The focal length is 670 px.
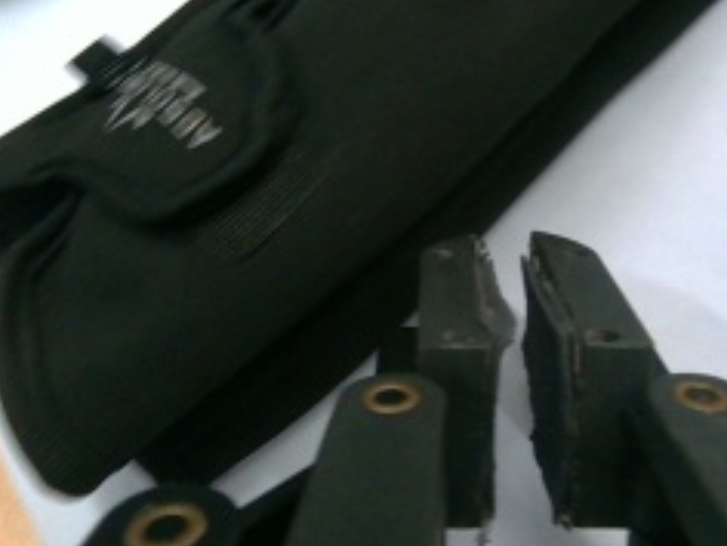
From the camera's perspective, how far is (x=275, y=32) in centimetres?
13.6

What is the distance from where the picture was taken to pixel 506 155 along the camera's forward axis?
0.415 ft

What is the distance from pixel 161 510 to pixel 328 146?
0.076m

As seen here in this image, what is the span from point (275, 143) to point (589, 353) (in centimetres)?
6.8

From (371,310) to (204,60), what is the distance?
0.208 ft

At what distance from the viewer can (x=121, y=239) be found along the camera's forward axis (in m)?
0.117

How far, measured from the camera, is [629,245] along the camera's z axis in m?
0.121

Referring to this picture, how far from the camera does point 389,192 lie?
0.112 meters

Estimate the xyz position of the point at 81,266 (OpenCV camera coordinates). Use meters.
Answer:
(-0.046, -0.001, 0.118)

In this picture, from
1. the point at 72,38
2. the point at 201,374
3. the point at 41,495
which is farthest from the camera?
the point at 72,38

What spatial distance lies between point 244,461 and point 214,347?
0.020 m

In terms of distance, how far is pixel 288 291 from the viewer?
0.111 metres

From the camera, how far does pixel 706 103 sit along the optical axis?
12.9cm

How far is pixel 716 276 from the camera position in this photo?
0.372ft

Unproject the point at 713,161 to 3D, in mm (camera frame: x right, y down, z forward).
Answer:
(69, -22, 123)

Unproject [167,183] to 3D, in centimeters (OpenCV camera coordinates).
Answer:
(-3.3, -1.5, 11.8)

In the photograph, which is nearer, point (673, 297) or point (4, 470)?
point (673, 297)

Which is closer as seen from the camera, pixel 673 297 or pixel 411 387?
pixel 411 387

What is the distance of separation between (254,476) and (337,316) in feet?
0.096

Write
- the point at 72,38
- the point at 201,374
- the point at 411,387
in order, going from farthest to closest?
1. the point at 72,38
2. the point at 201,374
3. the point at 411,387

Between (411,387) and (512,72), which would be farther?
(512,72)

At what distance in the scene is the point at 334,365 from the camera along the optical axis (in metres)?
0.115

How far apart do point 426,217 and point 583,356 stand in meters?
0.054
